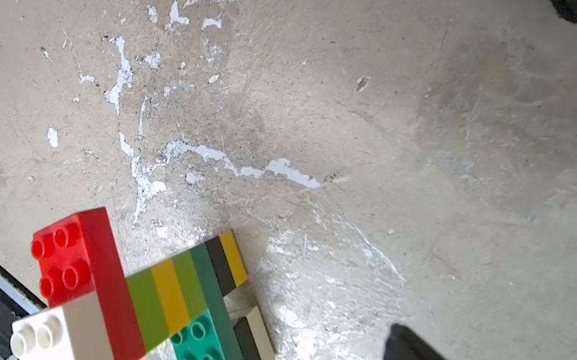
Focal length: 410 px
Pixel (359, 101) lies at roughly 28 centimetres from the camera.
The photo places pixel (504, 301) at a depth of 27 centimetres.
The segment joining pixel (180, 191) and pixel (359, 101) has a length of 14 centimetres.
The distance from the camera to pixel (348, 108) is 28 centimetres.
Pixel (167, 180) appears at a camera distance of 31 centimetres.
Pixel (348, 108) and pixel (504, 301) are 12 centimetres apart.
